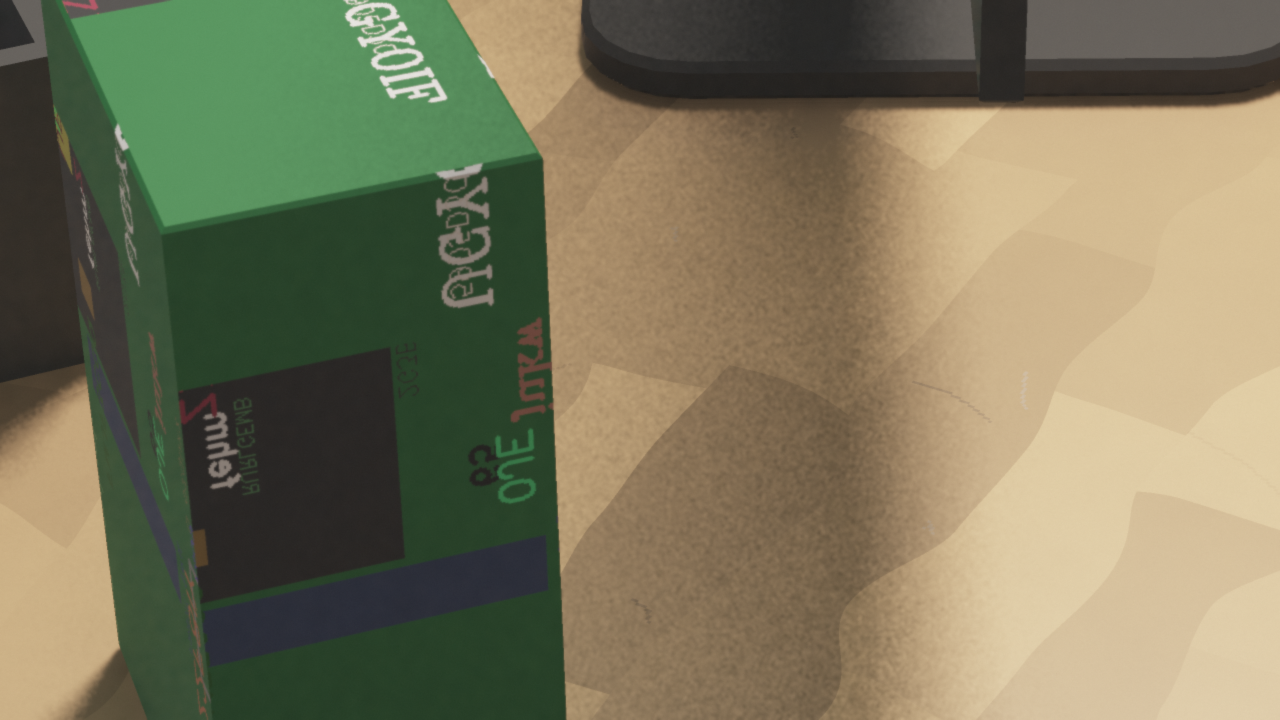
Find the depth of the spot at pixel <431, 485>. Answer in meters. 0.683 m.
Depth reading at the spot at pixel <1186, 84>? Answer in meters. 0.950 m.
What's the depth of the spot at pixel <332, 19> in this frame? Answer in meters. 0.690 m.
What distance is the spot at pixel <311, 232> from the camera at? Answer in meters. 0.648 m.
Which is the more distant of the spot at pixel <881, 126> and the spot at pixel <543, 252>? The spot at pixel <881, 126>.
